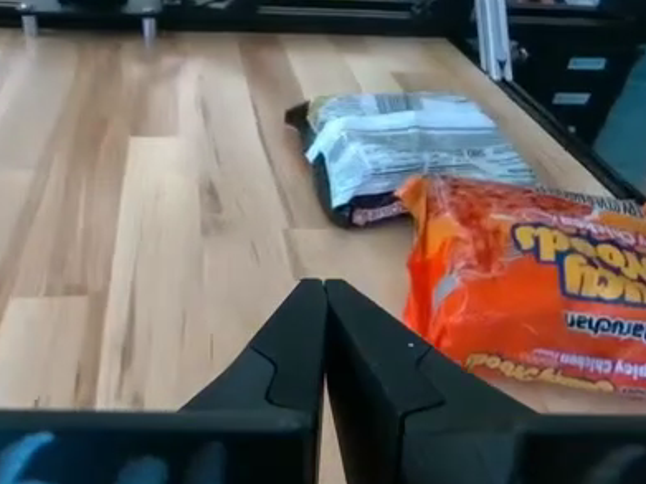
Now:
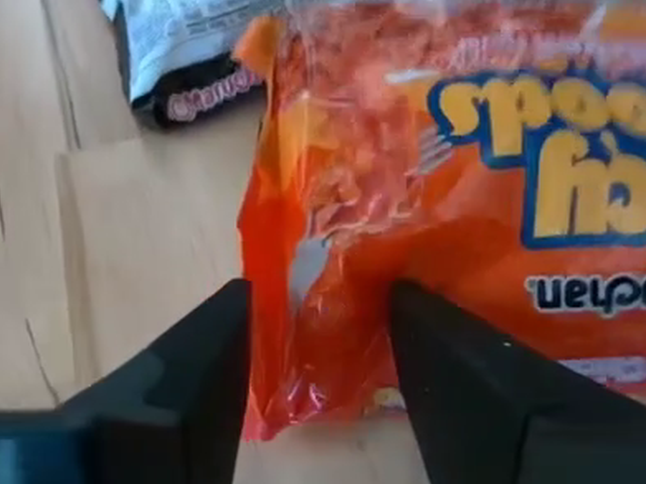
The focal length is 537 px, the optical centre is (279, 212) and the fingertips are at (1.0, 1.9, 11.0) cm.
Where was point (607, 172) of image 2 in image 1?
[596, 271]
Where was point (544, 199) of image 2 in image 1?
[568, 277]
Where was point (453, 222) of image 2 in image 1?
[523, 280]
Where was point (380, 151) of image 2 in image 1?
[488, 245]
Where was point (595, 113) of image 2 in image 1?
[591, 251]
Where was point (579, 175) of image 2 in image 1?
[584, 270]
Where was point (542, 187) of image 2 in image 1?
[567, 272]
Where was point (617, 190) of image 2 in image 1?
[601, 279]
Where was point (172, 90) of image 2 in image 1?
[355, 206]
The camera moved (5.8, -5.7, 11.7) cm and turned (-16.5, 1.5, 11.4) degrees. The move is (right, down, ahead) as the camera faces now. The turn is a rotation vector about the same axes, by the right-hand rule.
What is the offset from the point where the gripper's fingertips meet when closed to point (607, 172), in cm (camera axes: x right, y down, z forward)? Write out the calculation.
Match in image 1: (596, 271)
Lens distortion: small
With the camera's turn undone = (596, 271) rotated by (16.5, -1.5, -11.4) degrees = (575, 52)
Shift in y = 52 - 172 = -120 px
Pixels from centre = 52 - 212 = -160 px
Depth = (focal length * move down - pixels from centre * move ahead) / shift = (537 * (-5.7) - (-160) * 11.7) / (-120) = (-3060.9 - (-1872)) / (-120) = -1188.9 / (-120) = 9.9 cm
Right of the camera = (x - centre x) * depth / focal length = (607 - 279) * 9.9 / 537 = 6.0 cm
Down from the camera = (y - centre y) * depth / focal length = (172 - 212) * 9.9 / 537 = -0.7 cm
Offset = (right, down, depth) - fingertips = (6.0, -0.7, 9.9) - (1.0, 1.9, 11.0) = (5.0, -2.6, -1.1) cm
Between the fingers? no
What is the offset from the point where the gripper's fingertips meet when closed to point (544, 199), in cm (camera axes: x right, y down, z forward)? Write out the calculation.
Match in image 1: (568, 277)
Lens distortion: small
With the camera's turn undone = (568, 277) rotated by (16.5, -1.5, -11.4) degrees = (548, 64)
Shift in y = 64 - 199 = -135 px
Pixels from centre = 64 - 212 = -148 px
Depth = (focal length * move down - pixels from centre * move ahead) / shift = (537 * (-5.7) - (-148) * 11.7) / (-135) = (-3060.9 - (-1731.6)) / (-135) = -1329.3 / (-135) = 9.8 cm
Right of the camera = (x - centre x) * depth / focal length = (544 - 279) * 9.8 / 537 = 4.8 cm
Down from the camera = (y - centre y) * depth / focal length = (199 - 212) * 9.8 / 537 = -0.2 cm
Offset = (right, down, depth) - fingertips = (4.8, -0.2, 9.8) - (1.0, 1.9, 11.0) = (3.8, -2.1, -1.2) cm
Between the fingers? no
